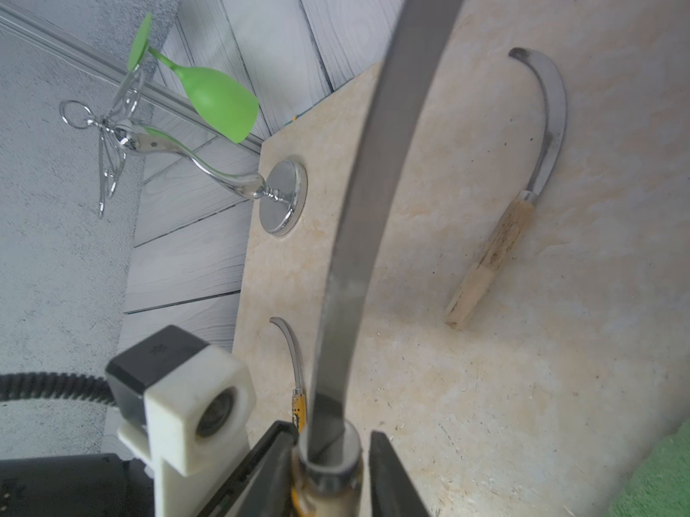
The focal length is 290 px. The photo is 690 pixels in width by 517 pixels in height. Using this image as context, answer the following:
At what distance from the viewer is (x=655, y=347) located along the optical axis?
207mm

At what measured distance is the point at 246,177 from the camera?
1.699ft

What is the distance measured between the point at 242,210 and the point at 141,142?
11.67 inches

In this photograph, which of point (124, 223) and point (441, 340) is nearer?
point (441, 340)

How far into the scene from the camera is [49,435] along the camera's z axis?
463mm

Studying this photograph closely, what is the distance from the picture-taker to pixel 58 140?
49.8 cm

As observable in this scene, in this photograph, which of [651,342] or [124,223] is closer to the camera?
[651,342]

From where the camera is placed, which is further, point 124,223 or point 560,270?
point 124,223

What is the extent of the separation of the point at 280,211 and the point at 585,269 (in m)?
0.46

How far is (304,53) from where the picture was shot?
1.613 ft

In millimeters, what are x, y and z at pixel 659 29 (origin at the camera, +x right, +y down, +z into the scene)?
(242, -165, 245)

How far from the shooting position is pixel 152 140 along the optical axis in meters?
0.43

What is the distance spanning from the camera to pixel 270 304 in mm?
564

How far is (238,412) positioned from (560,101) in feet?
1.15

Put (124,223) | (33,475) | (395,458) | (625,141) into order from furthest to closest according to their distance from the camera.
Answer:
(124,223), (625,141), (33,475), (395,458)

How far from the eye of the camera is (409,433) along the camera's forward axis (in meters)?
0.32

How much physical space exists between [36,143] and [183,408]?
65.1 cm

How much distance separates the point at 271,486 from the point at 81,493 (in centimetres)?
13.8

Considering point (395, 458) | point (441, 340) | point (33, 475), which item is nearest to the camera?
point (395, 458)

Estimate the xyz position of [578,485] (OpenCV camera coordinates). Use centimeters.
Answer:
(17.7, 16.0, 21.7)

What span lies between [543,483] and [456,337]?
0.12 metres

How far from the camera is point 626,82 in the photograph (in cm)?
25.2

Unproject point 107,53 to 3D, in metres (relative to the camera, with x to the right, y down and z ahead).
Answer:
(-0.434, -0.348, 0.532)
